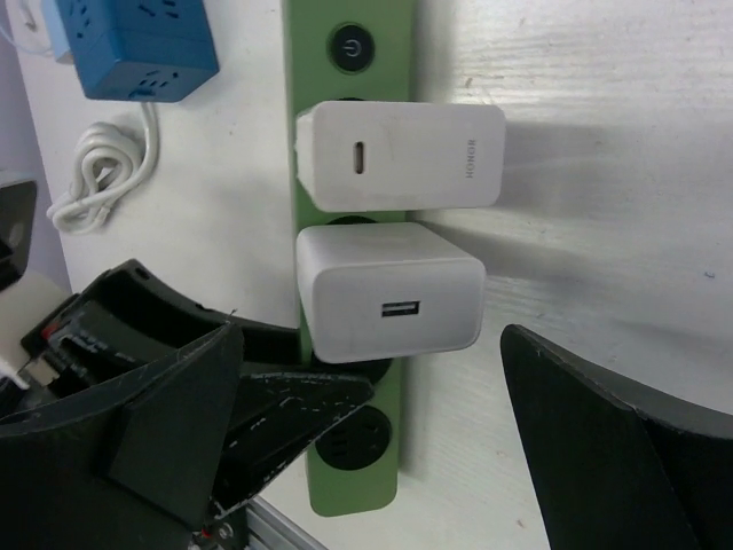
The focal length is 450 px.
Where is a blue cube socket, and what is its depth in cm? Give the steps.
Position in the image: (141, 50)
Edges: (71, 50), (214, 50)
Apparent size = 214 - 71 = 143 px
Physical size: about 7.8 cm
Depth = focal length * physical size / apparent size = 450 * 7.8 / 143 = 24.5 cm
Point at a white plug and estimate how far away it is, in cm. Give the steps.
Position in the image: (370, 155)
Edges: (400, 102), (400, 210)
Apparent size = 210 - 102 = 108 px
Physical size: about 2.8 cm
Depth = focal length * physical size / apparent size = 450 * 2.8 / 108 = 11.7 cm
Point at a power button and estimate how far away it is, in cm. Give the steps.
Position in the image: (352, 42)
Edges: (330, 48), (375, 48)
Apparent size = 375 - 330 = 45 px
Physical size: about 1.6 cm
Depth = focal length * physical size / apparent size = 450 * 1.6 / 45 = 16.0 cm
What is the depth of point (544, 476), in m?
0.11
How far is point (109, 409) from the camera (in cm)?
7.9
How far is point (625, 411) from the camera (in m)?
0.08
